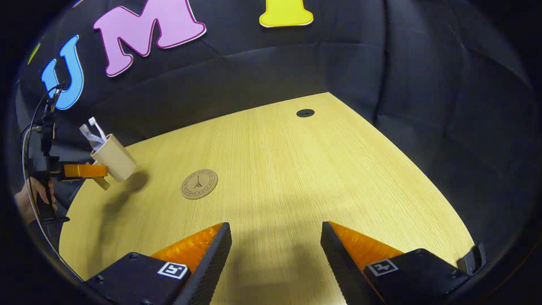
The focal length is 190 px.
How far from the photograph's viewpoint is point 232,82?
507 mm

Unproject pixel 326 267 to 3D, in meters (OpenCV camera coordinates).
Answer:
(0.065, 0.152, 0.163)

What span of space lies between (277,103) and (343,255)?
0.558 metres

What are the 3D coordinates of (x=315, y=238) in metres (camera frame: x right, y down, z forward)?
(0.057, 0.124, 0.202)

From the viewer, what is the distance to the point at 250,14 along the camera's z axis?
14.00 inches

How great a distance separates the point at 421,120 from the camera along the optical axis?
0.402 meters

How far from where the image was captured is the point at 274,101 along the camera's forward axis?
58.0cm

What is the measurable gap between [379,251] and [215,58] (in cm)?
56.9

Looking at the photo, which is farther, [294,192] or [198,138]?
[198,138]

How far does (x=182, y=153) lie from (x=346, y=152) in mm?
397

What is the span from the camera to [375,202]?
0.220 meters

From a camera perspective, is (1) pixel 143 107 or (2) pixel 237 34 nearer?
(2) pixel 237 34

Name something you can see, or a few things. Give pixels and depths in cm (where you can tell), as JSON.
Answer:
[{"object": "coaster", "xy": [198, 184], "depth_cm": 33.2}, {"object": "cup", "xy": [112, 162]}]

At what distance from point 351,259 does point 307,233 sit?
138 millimetres

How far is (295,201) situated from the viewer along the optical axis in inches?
10.19

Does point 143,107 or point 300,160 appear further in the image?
point 143,107

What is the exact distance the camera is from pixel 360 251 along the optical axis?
0.088 meters

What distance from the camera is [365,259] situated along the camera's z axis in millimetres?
78
